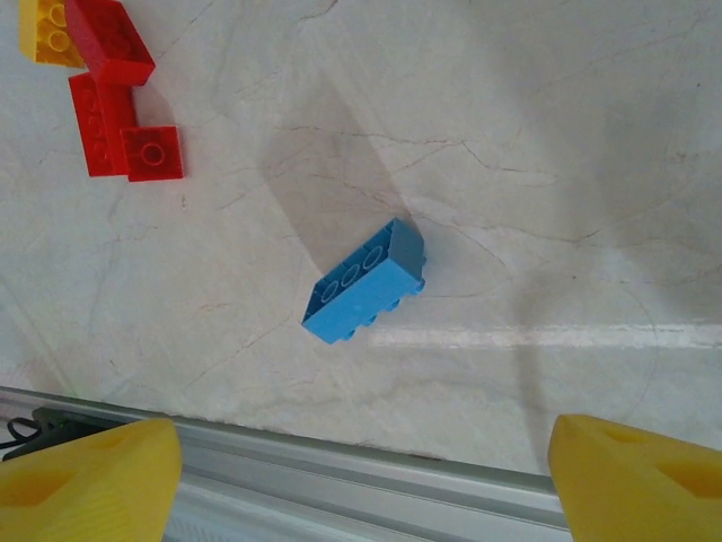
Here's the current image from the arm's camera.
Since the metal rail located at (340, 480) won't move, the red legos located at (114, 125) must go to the right in the image to meet it.
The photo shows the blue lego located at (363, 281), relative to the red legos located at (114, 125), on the right.
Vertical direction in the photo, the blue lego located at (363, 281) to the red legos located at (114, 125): up.
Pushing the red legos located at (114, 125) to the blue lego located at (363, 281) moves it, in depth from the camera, closer
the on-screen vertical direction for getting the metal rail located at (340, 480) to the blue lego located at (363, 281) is up
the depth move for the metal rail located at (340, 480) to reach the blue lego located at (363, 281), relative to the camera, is closer
